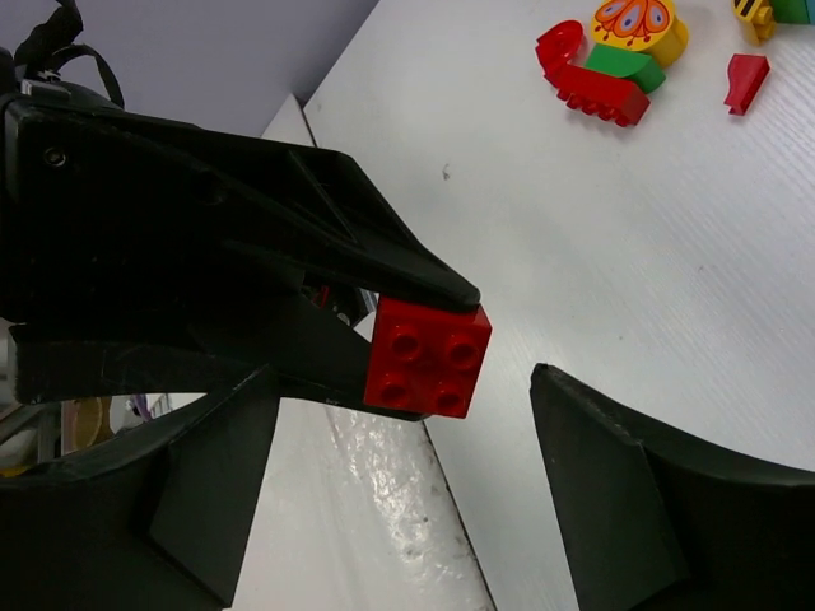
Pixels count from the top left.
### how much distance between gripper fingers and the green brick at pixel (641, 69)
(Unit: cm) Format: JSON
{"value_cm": 31.0}

